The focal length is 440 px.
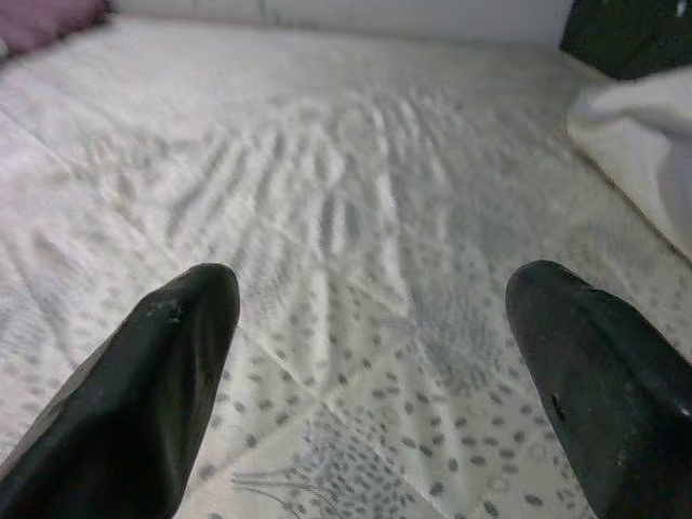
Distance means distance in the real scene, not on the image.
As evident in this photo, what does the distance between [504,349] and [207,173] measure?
365mm

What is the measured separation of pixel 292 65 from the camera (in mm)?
898

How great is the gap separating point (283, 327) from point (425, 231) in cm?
18.4

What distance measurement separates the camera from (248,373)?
0.279 metres

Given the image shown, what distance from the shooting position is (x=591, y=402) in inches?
2.74

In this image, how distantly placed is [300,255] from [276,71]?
60.0cm

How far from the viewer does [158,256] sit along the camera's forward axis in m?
0.370

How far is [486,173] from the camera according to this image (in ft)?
1.815

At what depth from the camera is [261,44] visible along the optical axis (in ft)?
3.349

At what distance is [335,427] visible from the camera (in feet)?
0.833

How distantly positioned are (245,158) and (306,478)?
39.9 centimetres

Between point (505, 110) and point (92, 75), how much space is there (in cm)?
72.1

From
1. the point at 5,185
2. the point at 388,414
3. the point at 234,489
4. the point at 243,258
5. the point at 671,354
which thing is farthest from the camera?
the point at 5,185

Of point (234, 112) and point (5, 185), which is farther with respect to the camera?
point (234, 112)

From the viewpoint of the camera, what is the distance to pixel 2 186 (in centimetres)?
44.7

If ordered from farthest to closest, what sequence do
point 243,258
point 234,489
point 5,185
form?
point 5,185, point 243,258, point 234,489

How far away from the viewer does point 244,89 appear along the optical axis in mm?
751

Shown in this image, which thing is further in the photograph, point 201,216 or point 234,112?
point 234,112

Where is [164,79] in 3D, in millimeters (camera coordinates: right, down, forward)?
(-324, -315, 766)

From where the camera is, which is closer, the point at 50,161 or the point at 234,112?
the point at 50,161

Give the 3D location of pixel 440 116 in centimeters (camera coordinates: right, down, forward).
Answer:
(14.6, -23.2, 71.4)

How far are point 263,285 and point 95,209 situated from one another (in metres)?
0.205

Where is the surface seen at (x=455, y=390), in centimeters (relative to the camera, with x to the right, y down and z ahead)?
(6.7, 8.4, 28.1)
